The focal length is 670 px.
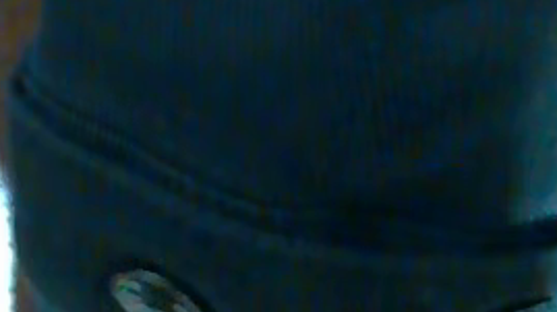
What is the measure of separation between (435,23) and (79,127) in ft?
0.160

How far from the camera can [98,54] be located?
0.088m

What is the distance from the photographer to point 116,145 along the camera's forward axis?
0.091 metres

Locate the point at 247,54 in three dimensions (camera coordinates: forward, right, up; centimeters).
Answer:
(8.5, -0.4, 1.3)

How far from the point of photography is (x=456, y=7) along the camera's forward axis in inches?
3.24

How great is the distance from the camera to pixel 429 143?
89 mm

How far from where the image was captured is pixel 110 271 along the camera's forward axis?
9.9cm

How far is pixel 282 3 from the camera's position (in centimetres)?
8.2

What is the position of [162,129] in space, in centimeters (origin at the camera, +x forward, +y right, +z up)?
(9.1, -1.6, 0.4)

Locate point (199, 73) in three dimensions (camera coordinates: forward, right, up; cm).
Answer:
(8.7, -1.0, 1.1)

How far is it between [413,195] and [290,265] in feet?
0.062

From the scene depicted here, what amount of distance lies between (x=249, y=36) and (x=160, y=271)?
0.037m

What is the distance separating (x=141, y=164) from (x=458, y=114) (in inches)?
1.65

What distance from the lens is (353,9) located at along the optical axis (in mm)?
83

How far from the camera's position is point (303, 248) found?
9.1 centimetres

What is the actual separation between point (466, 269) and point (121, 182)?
0.157 feet

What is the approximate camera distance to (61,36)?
88 mm

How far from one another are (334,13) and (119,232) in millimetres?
43
